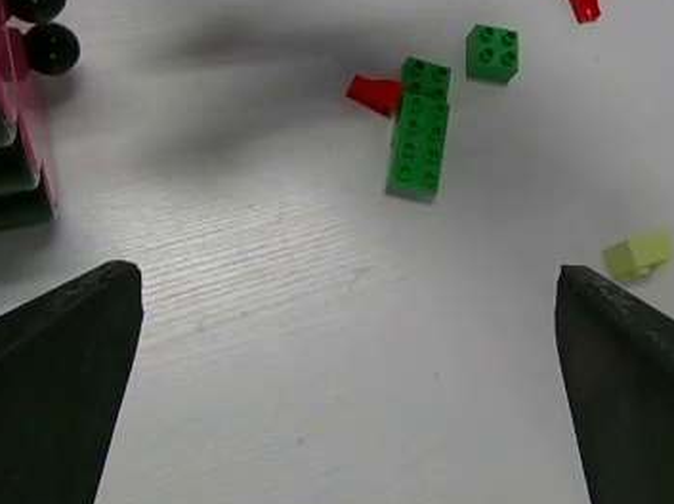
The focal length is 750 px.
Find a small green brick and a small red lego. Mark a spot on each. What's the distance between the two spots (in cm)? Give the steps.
Small green brick: at (493, 46), depth ~ 51.6 cm
Small red lego: at (379, 94), depth ~ 49.0 cm
Gap in the image plane ~ 8.7 cm
Depth gap = 51.6 - 49.0 = 2.6 cm
Distance = sqrt(gap in the image plane**2 + depth gap**2) = sqrt(8.7**2 + 2.6**2) = 9.1 cm
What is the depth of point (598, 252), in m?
0.509
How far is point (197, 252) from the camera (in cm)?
44.4
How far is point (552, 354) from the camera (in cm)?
47.9
